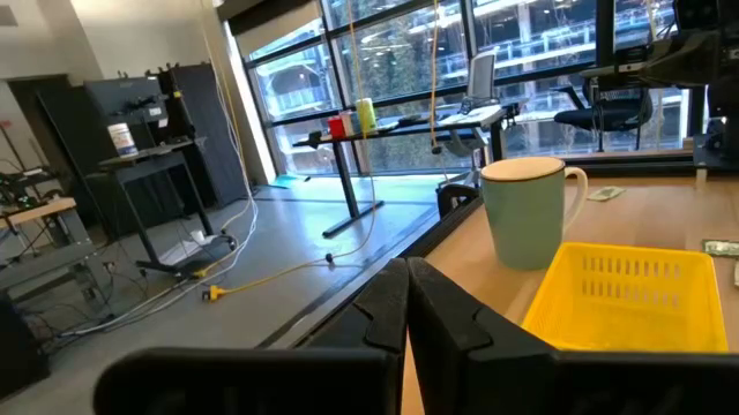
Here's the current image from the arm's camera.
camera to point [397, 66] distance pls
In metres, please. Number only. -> 3.49
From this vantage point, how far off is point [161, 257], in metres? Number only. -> 3.17
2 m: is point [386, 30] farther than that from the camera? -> Yes
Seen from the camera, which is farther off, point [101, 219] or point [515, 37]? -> point [101, 219]
